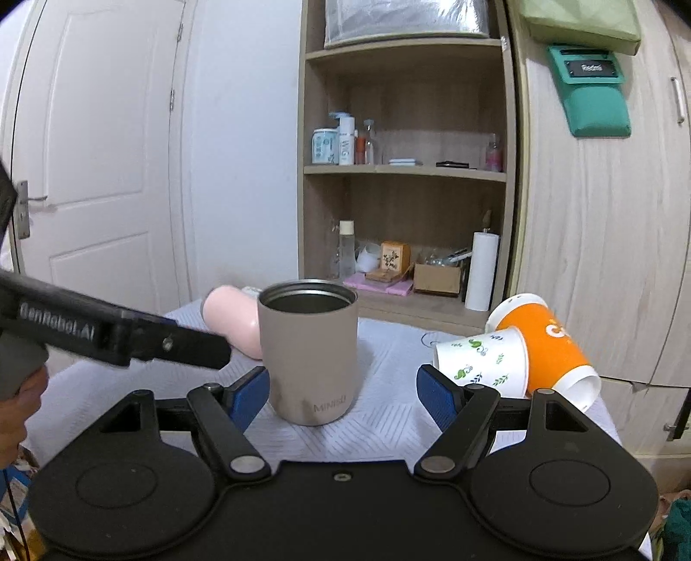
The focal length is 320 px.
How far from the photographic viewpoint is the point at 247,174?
1.184 metres

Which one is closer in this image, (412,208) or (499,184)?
(499,184)

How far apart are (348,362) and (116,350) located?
0.173 m

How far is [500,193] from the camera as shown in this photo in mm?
740

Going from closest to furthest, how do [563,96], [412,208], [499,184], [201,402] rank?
[201,402] → [563,96] → [499,184] → [412,208]

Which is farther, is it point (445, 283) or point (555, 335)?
point (445, 283)

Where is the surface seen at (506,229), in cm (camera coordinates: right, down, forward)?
(33.4, -14.4, 58.3)

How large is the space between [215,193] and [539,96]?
124.5 centimetres

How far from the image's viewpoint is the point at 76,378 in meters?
0.279

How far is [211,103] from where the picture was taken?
1137mm

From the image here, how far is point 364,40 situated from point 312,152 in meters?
0.314

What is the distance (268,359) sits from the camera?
0.793 feet

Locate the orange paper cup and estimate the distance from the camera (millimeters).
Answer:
(549, 352), 254 millimeters

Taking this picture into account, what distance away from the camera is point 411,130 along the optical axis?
2.746ft

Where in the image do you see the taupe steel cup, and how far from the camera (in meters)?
[309,353], 0.221 meters

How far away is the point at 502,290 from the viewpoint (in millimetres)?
624

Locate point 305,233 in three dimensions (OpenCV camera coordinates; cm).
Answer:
(-8.7, -16.8, 79.5)

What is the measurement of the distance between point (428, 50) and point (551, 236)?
0.483 meters

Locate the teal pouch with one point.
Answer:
(595, 92)

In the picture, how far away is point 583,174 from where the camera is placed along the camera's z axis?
422 mm
